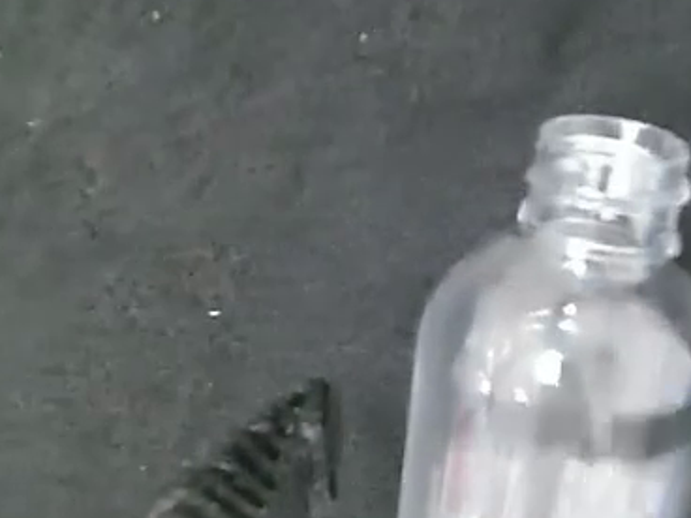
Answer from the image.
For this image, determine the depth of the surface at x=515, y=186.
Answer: About 5.3in.
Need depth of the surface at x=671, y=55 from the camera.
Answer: About 4.9in.
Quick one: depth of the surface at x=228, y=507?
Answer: About 4.0in.
